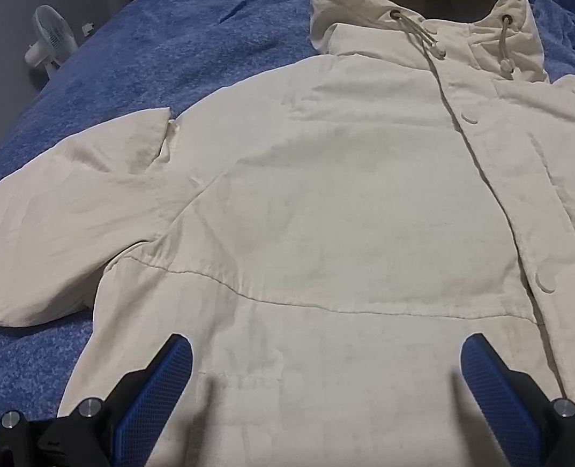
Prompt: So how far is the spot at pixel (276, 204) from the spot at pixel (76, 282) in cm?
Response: 13.4 cm

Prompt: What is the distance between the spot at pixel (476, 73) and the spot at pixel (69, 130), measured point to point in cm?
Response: 46.0 cm

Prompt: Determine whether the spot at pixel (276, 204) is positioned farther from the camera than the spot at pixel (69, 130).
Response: No

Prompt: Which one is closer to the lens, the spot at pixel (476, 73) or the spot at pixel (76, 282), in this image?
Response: The spot at pixel (76, 282)

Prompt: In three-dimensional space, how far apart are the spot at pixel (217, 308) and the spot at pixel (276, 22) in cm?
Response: 42.3 cm

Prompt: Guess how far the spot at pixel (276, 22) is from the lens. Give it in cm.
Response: 40.8 cm

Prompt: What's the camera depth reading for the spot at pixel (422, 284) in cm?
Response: 15.8 cm

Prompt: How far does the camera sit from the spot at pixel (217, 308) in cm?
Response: 16.1 cm

